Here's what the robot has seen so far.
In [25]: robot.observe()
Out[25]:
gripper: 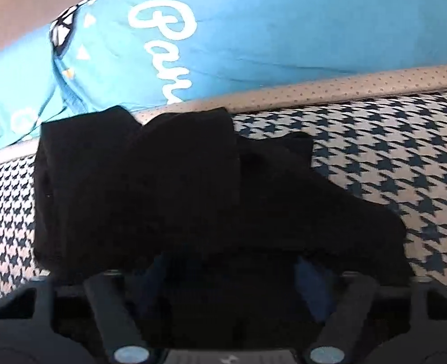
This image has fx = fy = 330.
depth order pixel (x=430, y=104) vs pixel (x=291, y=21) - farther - pixel (x=291, y=21)
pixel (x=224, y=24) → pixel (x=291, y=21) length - 3.0 in
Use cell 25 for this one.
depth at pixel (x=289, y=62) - 13.9 in
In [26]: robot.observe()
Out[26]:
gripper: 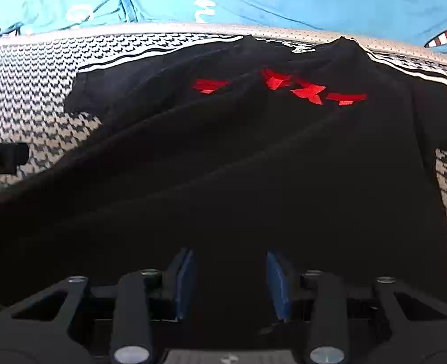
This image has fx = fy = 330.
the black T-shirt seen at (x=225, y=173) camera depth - 11.2 in
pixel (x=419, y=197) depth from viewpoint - 9.6 in
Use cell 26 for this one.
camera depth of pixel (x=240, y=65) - 16.5 in
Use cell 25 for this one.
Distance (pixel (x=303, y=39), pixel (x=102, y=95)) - 10.8 in
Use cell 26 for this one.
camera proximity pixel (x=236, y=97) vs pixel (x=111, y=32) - pixel (x=236, y=97)
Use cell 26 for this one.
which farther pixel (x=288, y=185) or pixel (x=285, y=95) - pixel (x=285, y=95)
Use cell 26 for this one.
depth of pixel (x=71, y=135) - 14.2 in
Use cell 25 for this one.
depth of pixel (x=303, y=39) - 13.3 in
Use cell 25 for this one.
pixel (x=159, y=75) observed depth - 15.8 in
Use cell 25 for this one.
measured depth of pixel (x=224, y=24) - 13.9 in
